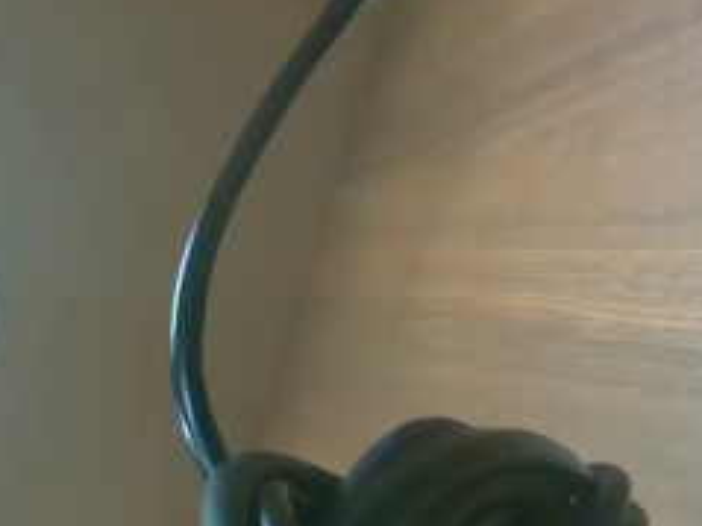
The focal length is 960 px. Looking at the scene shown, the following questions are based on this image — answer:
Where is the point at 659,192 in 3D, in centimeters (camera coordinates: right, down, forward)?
(12.8, -2.8, 40.8)

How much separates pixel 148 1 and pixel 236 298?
0.892 feet

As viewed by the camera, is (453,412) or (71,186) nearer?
(453,412)

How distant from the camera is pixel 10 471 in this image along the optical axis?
0.818 m

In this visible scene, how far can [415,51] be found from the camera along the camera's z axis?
2.591 feet

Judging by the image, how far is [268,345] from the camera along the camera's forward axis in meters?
0.881

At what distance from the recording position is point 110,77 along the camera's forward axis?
2.759 feet

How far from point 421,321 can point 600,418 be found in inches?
8.82

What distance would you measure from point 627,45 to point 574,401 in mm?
176

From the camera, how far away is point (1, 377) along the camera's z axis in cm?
81.5

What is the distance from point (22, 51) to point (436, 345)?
0.475m

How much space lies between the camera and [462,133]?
25.07 inches

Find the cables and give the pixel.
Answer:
(474,518)

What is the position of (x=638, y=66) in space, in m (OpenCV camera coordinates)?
(0.132, -0.089, 0.455)

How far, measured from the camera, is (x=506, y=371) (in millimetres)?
484

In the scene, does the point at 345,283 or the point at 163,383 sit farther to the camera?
the point at 163,383

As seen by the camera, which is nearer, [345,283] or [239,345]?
[345,283]

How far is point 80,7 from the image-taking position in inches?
32.89
